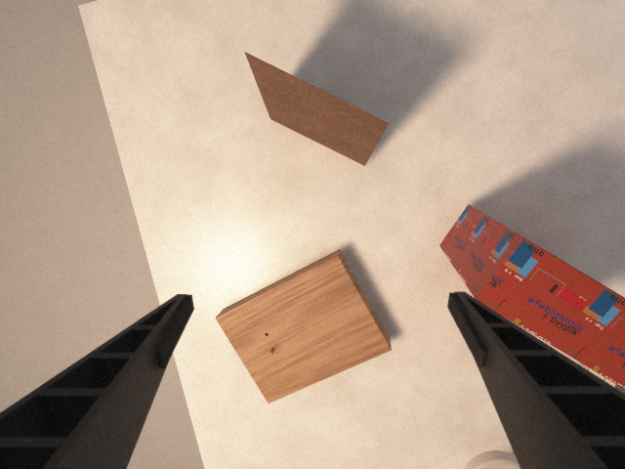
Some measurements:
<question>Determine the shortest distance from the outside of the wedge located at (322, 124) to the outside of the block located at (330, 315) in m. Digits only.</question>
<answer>0.111</answer>
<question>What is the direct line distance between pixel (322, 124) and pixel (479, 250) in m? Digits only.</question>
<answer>0.199</answer>
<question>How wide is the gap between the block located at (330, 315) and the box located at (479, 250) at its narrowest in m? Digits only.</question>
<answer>0.113</answer>
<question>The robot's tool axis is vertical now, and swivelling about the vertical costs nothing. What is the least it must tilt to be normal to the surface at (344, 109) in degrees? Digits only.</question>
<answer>74</answer>
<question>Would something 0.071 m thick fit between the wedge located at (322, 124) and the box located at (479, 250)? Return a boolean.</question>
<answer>true</answer>
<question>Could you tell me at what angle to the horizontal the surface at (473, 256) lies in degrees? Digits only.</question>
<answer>90</answer>
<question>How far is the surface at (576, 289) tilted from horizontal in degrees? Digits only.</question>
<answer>0</answer>
